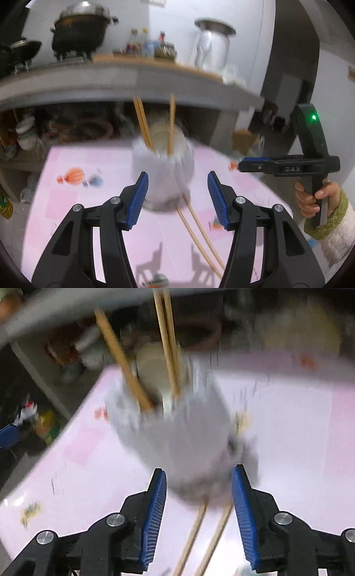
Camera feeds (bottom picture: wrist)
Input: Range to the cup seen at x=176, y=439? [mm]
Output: I'd say 226 millimeters.
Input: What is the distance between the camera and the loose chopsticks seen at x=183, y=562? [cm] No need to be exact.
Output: Looks like 28 centimeters.
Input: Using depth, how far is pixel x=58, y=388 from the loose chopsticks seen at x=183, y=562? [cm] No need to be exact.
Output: Estimated: 112 centimeters.
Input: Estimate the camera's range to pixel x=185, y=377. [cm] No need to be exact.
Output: About 25 centimeters.
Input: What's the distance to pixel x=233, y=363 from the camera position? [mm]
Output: I'd estimate 476 millimeters.
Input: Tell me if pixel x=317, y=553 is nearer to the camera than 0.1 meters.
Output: yep
